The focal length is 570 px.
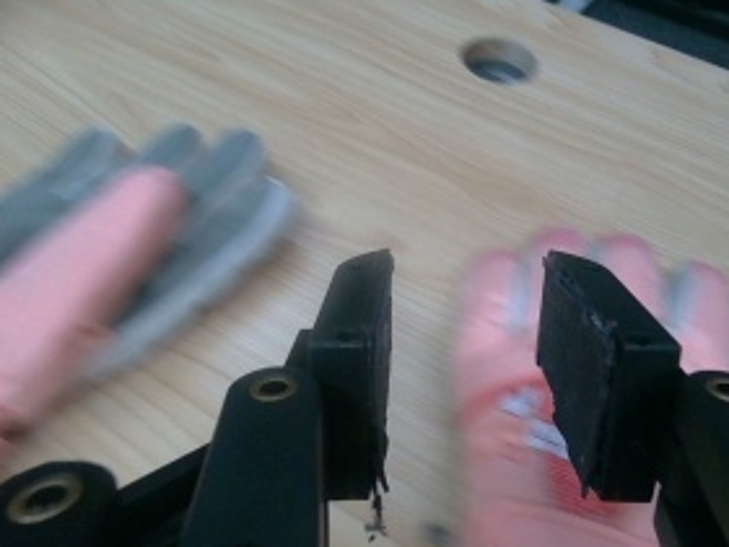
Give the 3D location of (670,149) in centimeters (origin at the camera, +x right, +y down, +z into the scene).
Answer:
(17.8, -7.2, 31.2)

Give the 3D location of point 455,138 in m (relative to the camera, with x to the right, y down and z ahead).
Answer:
(0.052, -0.076, 0.313)

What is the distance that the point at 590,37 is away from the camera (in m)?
0.374

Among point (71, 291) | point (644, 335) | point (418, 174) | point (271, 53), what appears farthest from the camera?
point (271, 53)

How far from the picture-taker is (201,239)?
23.6cm

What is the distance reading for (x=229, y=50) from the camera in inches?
13.97

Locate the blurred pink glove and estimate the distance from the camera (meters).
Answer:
[704, 314], 0.197 meters

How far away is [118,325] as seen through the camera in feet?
0.709

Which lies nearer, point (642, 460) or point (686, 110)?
point (642, 460)

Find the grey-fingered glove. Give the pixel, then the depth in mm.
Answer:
(58, 276), 202 mm

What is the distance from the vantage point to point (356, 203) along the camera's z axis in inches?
11.21

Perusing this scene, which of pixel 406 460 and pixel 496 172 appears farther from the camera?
pixel 496 172

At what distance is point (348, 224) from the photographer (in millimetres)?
277

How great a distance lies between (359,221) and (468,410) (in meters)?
0.116

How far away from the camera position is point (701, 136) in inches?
12.55

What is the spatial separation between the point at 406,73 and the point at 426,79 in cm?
1.3

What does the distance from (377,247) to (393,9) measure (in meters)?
0.207

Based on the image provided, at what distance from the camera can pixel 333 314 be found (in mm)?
82

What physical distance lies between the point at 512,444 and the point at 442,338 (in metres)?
0.069
